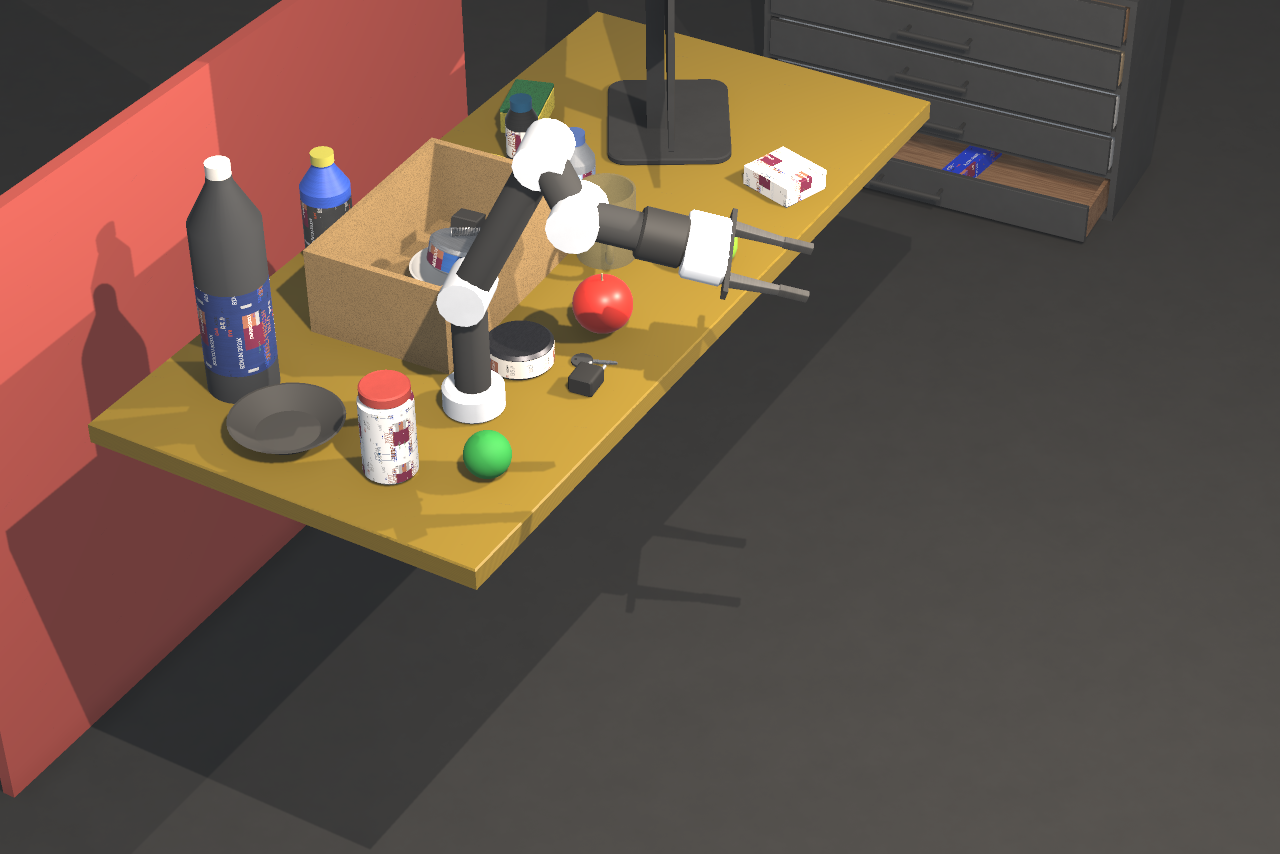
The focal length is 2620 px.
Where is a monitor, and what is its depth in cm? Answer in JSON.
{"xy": [647, 107], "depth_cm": 361.2}
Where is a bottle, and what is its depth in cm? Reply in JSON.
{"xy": [231, 287], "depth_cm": 304.5}
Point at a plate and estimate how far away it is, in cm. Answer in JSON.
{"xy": [286, 418], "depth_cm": 311.6}
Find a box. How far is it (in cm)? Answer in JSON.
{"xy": [784, 177], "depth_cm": 348.9}
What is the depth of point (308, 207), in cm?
332.7
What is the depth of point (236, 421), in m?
3.090
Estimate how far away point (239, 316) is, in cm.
307.1
